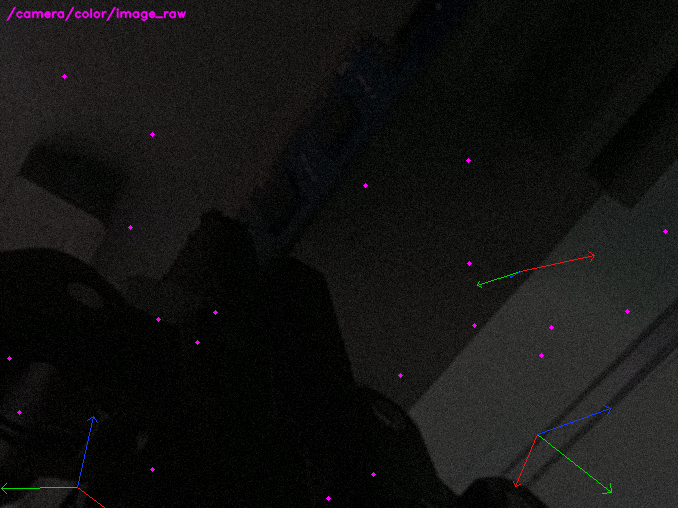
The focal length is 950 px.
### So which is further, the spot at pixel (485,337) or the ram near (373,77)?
the spot at pixel (485,337)

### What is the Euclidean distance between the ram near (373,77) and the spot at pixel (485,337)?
around 7.0 cm

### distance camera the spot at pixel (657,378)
around 20.5 cm

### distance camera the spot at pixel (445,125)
around 16.9 cm

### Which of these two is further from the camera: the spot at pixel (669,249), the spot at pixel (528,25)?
the spot at pixel (669,249)

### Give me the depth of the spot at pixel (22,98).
around 15.6 cm

